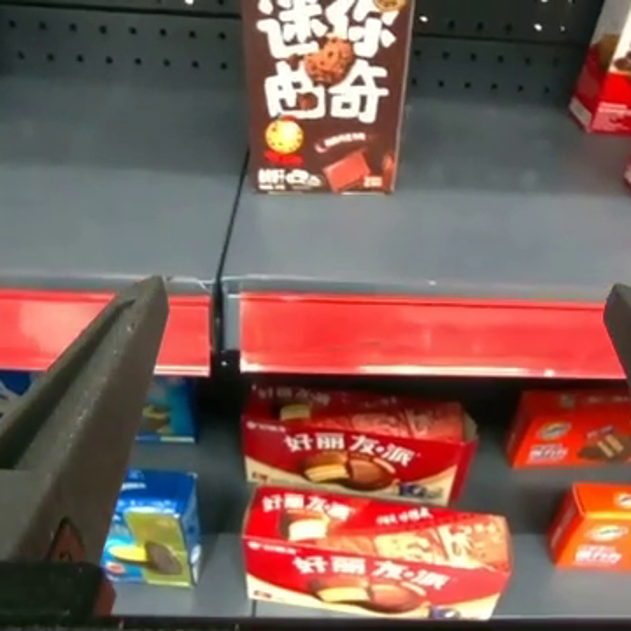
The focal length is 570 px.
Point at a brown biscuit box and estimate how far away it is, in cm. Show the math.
Pixel: (326, 46)
Opposite edges: (249, 96), (404, 96)
Size in pixels = 404 - 249 = 155 px
True size ~ 8.3 cm
Distance from the camera = focal length * true size / size in pixels = 570 * 8.3 / 155 = 30.5 cm
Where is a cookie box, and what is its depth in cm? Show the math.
Pixel: (349, 554)
Opposite edges: (243, 540), (509, 575)
Size in pixels = sqrt((509 - 243)**2 + (575 - 540)**2) = 268 px
True size ~ 22.6 cm
Distance from the camera = focal length * true size / size in pixels = 570 * 22.6 / 268 = 48.1 cm
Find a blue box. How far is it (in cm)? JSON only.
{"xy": [151, 551], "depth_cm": 51.0}
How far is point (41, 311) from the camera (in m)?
0.267
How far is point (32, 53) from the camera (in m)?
0.460
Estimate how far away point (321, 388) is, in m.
0.613
